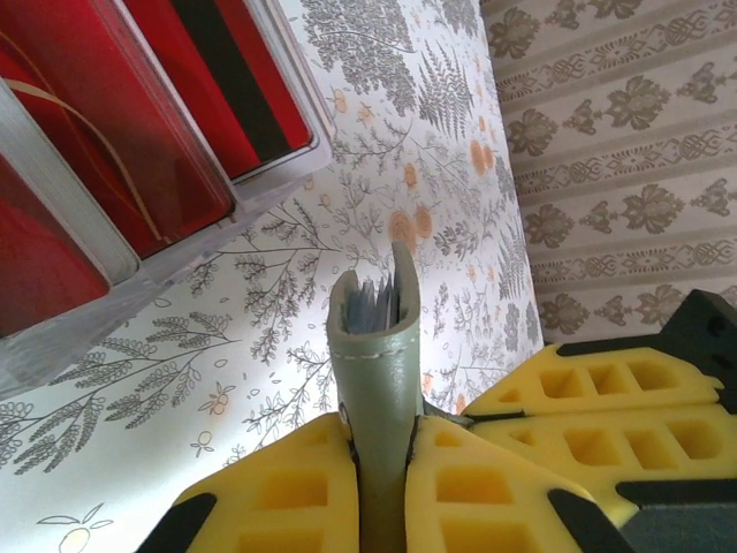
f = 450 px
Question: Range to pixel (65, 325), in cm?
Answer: I'd say 10.8 cm.

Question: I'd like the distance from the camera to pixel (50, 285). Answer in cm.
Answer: Around 9.9 cm.

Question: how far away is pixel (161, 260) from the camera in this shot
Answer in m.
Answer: I'd say 0.124 m.

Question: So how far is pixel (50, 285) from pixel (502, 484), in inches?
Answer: Around 4.0 in.

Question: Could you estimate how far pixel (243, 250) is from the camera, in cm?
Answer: 21.0 cm or so.

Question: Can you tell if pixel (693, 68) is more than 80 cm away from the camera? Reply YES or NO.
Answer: NO

